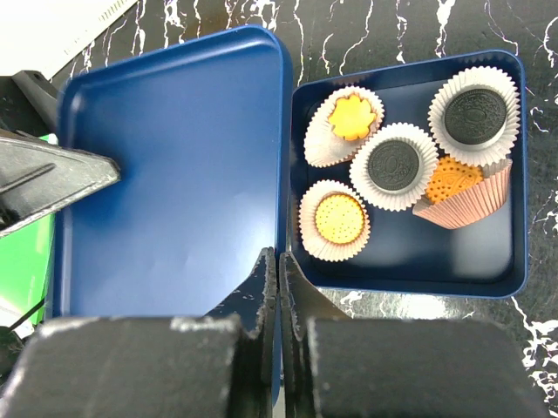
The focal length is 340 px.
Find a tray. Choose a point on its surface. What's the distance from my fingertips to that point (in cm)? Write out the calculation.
Where the fingertips would meet: at (278, 257), depth ≈ 14.9 cm
Tray: at (411, 254), depth ≈ 32.0 cm
Ahead = object depth - fingertip depth = 32.0 - 14.9 = 17.1 cm
Right of the fingertips ≈ 12.4 cm
Down from the fingertips ≈ 2.0 cm
Total distance = √(ahead² + right² + down²) = √(17.1² + 12.4² + 2.0²) = 21.2 cm
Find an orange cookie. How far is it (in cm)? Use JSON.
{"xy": [452, 178], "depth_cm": 29.3}
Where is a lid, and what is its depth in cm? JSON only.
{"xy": [190, 117], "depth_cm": 18.8}
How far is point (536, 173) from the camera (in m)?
0.281
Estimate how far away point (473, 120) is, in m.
0.285
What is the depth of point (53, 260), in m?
0.232
